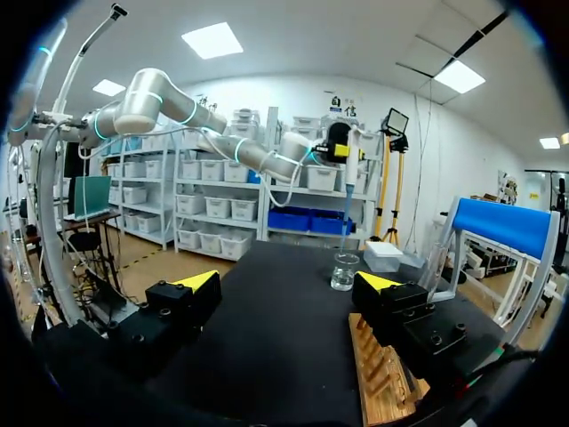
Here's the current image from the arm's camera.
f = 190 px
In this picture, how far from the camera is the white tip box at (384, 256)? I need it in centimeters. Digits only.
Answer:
52
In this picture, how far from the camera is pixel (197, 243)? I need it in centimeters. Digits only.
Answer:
208
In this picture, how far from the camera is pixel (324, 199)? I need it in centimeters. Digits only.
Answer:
238
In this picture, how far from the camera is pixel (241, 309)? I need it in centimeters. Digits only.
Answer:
33
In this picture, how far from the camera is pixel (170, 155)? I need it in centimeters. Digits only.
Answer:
223
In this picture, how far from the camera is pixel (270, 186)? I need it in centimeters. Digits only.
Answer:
191
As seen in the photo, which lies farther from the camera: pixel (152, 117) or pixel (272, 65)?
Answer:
pixel (272, 65)
